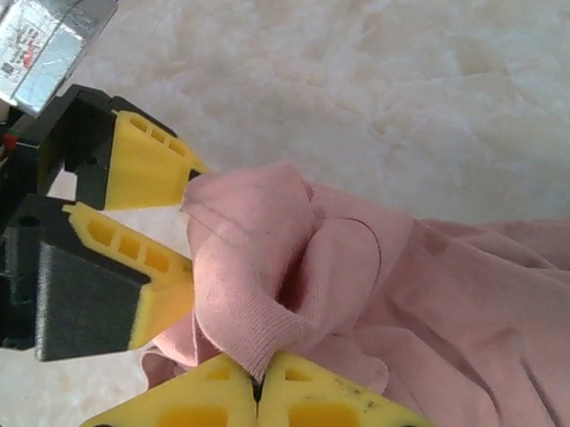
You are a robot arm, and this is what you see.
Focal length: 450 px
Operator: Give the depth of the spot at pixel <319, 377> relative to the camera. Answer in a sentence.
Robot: The spot at pixel <319, 377> appears at a camera distance of 0.079 meters.
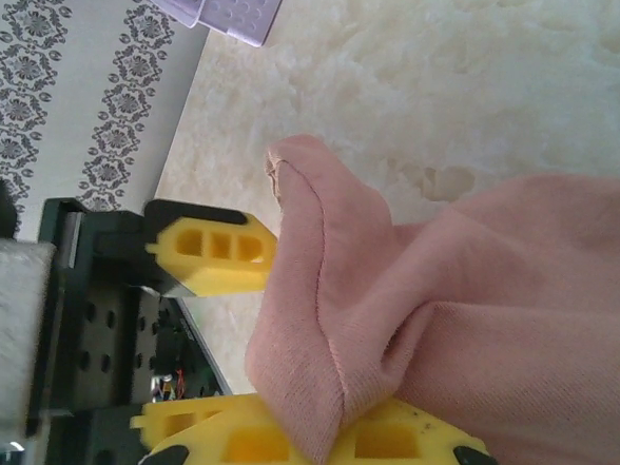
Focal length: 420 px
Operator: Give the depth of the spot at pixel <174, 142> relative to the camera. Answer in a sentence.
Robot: The spot at pixel <174, 142> appears at a camera distance of 0.670 meters.
